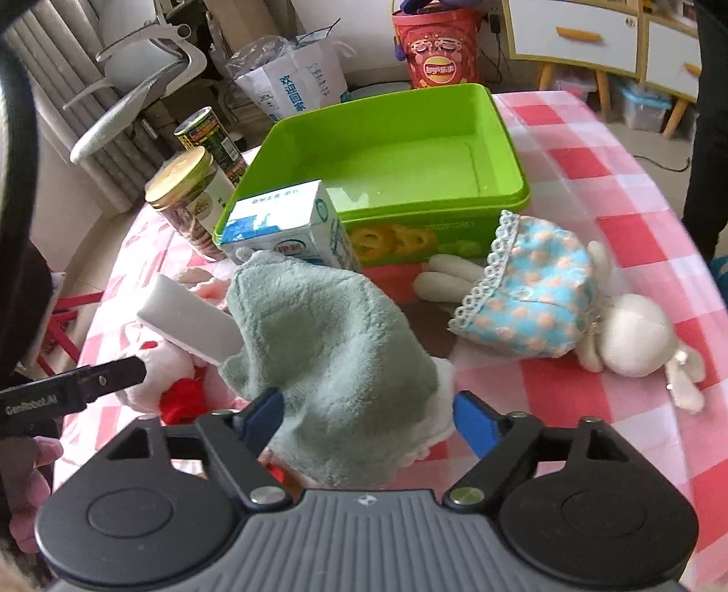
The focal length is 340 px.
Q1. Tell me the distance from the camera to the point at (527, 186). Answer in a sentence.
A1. It's roughly 0.194 meters from the lens.

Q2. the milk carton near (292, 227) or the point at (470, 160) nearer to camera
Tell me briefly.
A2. The milk carton near (292, 227), by the look of it.

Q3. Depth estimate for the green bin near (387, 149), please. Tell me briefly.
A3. Somewhere near 0.361 meters.

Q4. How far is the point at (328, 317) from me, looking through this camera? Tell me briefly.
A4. Depth: 0.159 meters.

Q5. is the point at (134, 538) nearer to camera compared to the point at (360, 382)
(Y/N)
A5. Y.

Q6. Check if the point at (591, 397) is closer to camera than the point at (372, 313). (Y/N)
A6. N.

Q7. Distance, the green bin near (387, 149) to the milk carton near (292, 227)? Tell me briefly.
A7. Looks like 0.246 meters.

